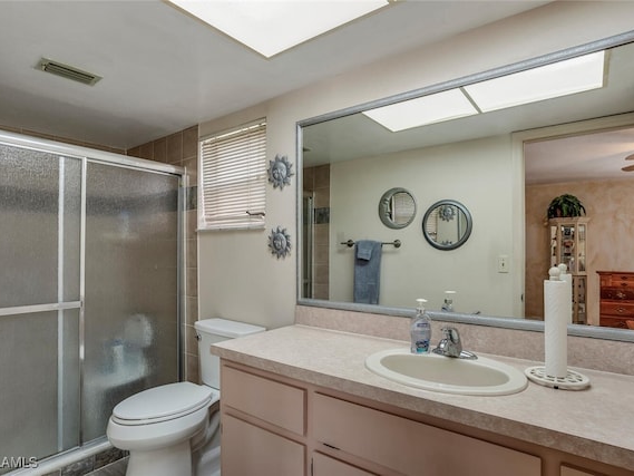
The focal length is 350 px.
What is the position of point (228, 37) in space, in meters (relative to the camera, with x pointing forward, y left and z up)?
(1.40, 0.35, 0.80)

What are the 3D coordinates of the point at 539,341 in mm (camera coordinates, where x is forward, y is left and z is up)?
(1214, -771, -359)

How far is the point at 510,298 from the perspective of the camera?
51.0 inches

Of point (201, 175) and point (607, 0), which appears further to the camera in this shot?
point (201, 175)

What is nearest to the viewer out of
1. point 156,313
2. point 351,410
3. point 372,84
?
point 351,410

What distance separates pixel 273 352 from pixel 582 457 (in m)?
0.95

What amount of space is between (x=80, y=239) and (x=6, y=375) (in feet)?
2.45

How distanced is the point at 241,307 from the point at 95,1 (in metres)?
1.60

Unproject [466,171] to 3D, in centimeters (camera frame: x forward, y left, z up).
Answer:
(143, -61, 27)

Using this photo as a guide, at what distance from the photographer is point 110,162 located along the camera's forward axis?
2140 millimetres

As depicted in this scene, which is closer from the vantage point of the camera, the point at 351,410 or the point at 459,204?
the point at 351,410

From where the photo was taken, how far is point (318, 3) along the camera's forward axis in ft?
3.99

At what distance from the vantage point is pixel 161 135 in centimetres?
273

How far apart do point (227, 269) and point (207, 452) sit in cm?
104

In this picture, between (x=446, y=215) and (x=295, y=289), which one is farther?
(x=295, y=289)

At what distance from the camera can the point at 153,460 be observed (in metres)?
1.65

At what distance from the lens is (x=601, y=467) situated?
74 centimetres

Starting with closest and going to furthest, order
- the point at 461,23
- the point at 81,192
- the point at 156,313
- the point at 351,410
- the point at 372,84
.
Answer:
the point at 351,410
the point at 461,23
the point at 372,84
the point at 81,192
the point at 156,313

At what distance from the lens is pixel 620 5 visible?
3.59ft

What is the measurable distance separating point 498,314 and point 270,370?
872 millimetres

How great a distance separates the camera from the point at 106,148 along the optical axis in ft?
9.91

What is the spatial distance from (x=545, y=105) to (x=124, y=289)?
7.79ft

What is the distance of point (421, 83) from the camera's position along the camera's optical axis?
150 centimetres
